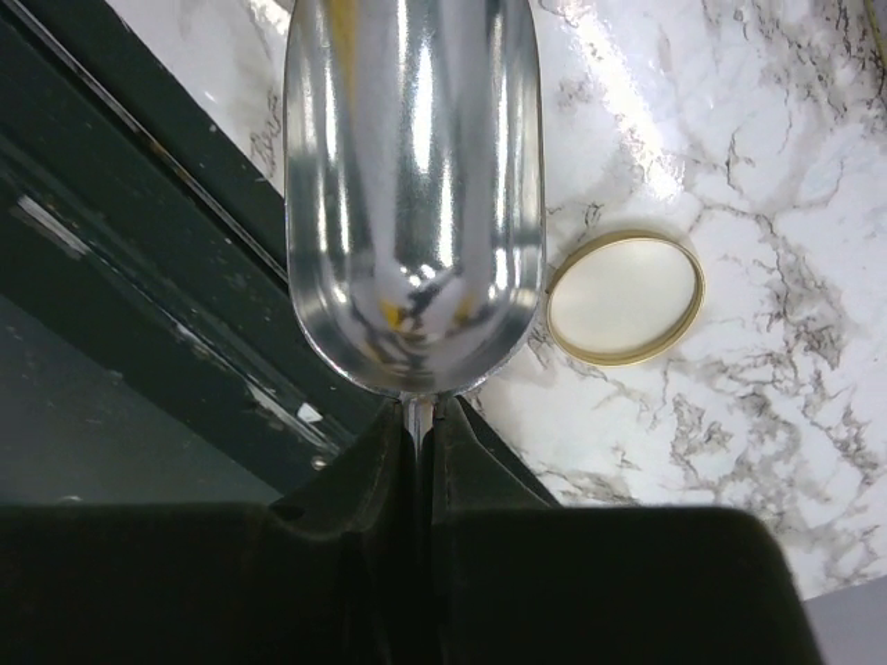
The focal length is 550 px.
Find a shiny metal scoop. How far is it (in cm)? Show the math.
Location: (413, 135)
Edge pixels: (287, 223), (542, 223)
Size in pixels = 542 - 287 = 255 px
Physical size ≈ 5.5 cm
Distance = focal length * physical size / size in pixels = 550 * 5.5 / 255 = 11.9 cm
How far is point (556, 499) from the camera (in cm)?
41.6
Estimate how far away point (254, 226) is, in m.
0.281
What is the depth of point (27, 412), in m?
0.348
